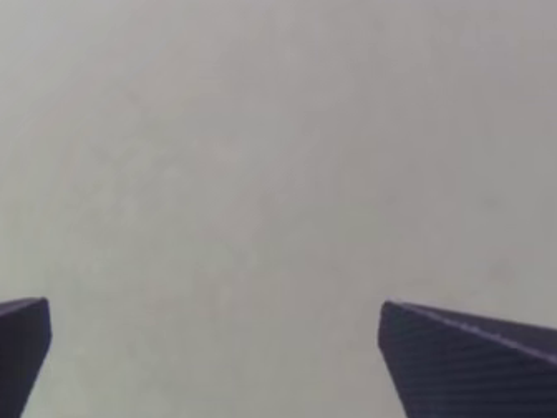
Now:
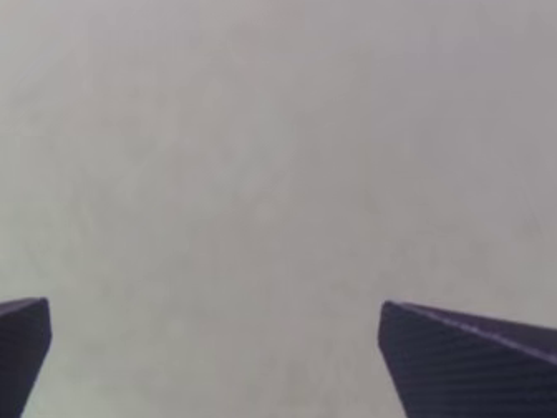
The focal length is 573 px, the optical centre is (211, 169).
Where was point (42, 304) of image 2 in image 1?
on the gripper
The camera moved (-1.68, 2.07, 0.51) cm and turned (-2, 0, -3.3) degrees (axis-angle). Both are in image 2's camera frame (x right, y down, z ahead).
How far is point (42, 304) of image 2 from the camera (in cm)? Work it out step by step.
Match in image 1: it moves with the camera, so can't triangulate
Estimated depth ≈ 10.3 cm
